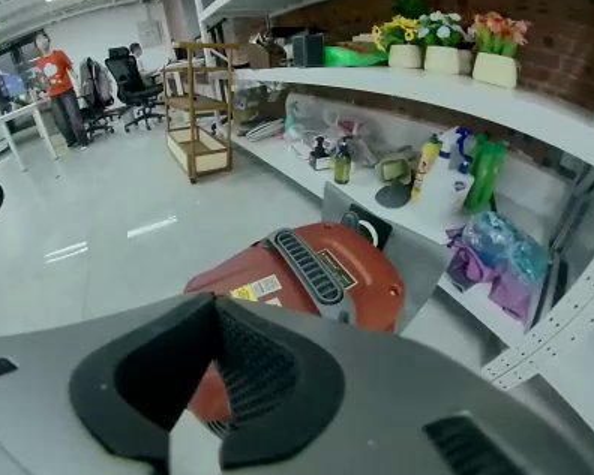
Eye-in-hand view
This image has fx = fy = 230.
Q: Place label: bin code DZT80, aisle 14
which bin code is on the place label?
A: The bin code is DZT80.
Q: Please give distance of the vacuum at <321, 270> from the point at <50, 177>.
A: Just about 2552 mm.
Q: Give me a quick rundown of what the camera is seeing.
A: It's an indoor office-type space with a glossy light floor, and white shelving along a brick wall on the right holding potted flowers, bottles and assorted supplies. A red machine with a dark ribbed handle sits just past the gripper. In the back left there's a person in an orange-red shirt standing near desks and office chairs.
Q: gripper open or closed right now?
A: Looks partly open
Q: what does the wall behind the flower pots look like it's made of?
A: It looks like brick.
